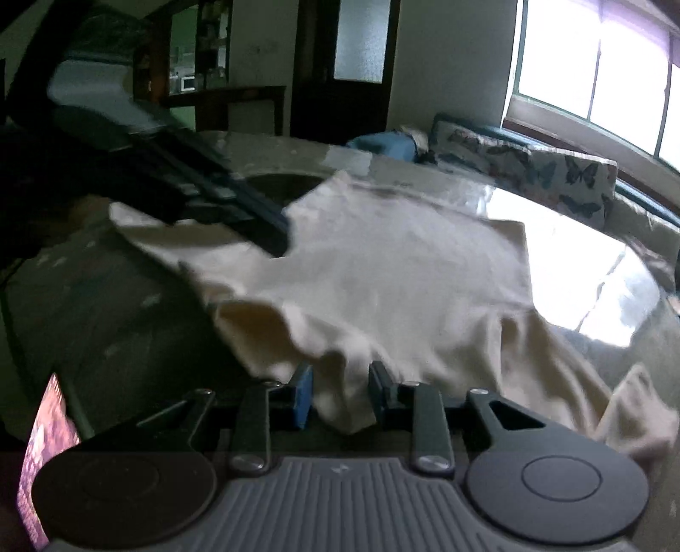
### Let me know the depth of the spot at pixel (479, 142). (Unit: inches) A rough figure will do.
60 inches

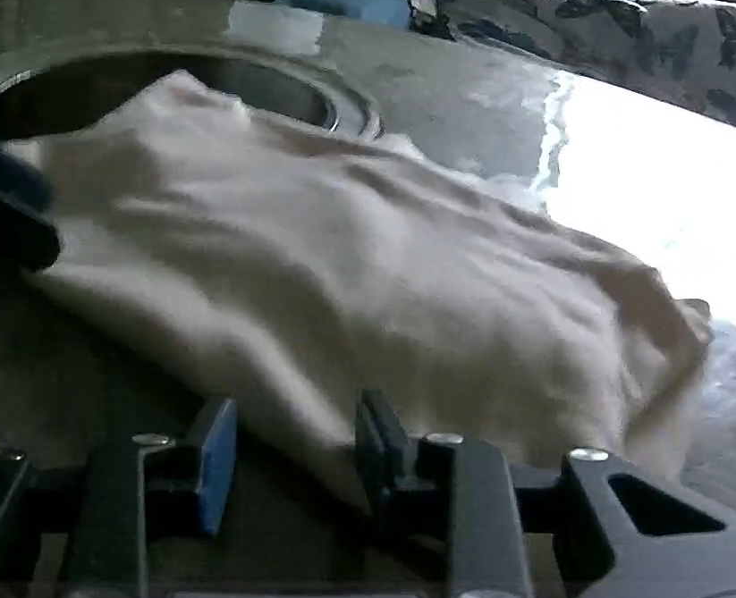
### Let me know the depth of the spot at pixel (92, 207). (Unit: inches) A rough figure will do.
9 inches

